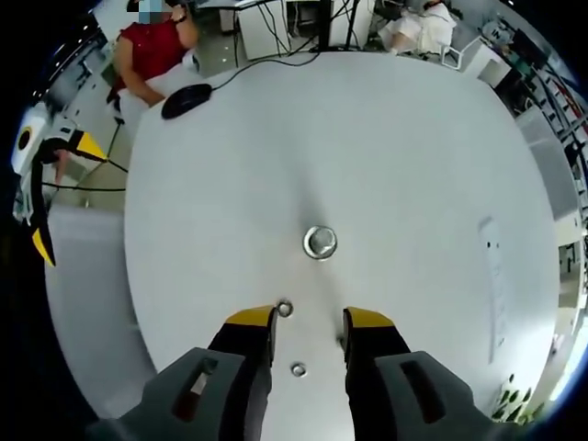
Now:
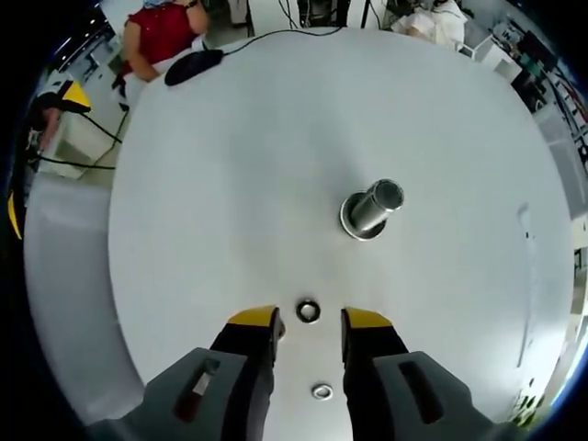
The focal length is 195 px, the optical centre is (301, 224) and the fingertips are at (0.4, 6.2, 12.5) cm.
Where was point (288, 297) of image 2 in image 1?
[273, 298]
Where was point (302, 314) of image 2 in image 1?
[280, 311]
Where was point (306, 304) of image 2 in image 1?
[283, 304]
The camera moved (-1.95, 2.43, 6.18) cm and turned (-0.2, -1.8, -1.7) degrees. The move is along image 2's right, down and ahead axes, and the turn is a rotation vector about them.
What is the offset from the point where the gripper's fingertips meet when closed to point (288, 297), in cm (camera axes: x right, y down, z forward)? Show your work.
Same point in image 1: (273, 298)
Lens distortion: too large to triangulate
Estimated depth ≈ 14.7 cm
Right of the camera ≈ -1.0 cm
Down from the camera ≈ 5.7 cm
Offset = (right, down, depth) - fingertips = (-1.0, 5.7, 14.7) - (0.4, 6.2, 12.5) = (-1.4, -0.5, 2.2) cm
Is that point where the fingertips would close? no
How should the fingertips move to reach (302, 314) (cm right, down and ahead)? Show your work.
Same point in image 1: (280, 311)
Lens distortion: too large to triangulate
Estimated depth ≈ 14.4 cm
Right of the camera ≈ 0.1 cm
Down from the camera ≈ 7.1 cm
Offset = (right, down, depth) - fingertips = (0.1, 7.1, 14.4) - (0.4, 6.2, 12.5) = (-0.3, 0.9, 1.9) cm
Is that point where the fingertips would close? no
